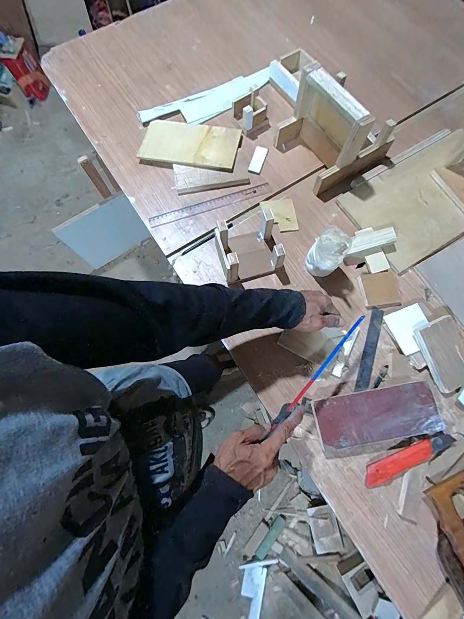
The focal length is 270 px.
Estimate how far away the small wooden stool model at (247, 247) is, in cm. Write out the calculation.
Endpoints: (219, 262), (282, 245)
Real size ~ 13.6 cm
Size in pixels = sqrt((282 - 219)**2 + (262 - 245)**2) = 65 px
Distance = focal length * real size / size in pixels = 270 * 13.6 / 65 = 56.5 cm
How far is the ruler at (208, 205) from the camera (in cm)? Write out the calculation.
Endpoints: (149, 223), (270, 186)
Real size ~ 30.2 cm
Size in pixels = sqrt((270 - 149)**2 + (223 - 186)**2) = 127 px
Distance = focal length * real size / size in pixels = 270 * 30.2 / 127 = 64.2 cm
